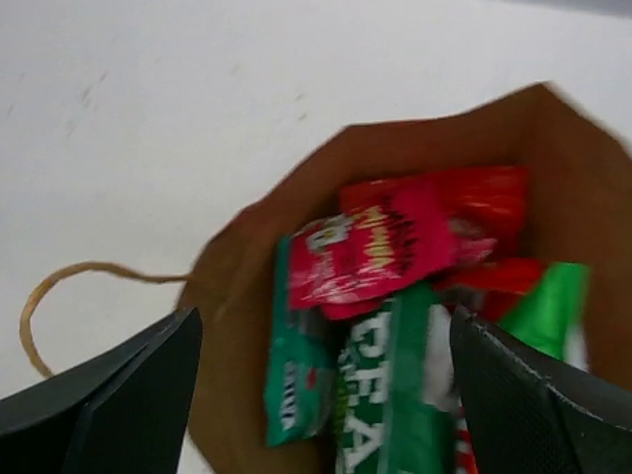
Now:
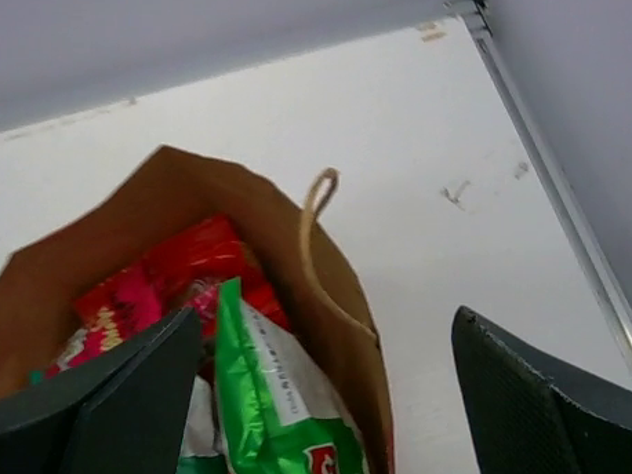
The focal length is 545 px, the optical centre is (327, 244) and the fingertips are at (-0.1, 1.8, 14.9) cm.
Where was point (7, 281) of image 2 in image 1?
[331, 148]
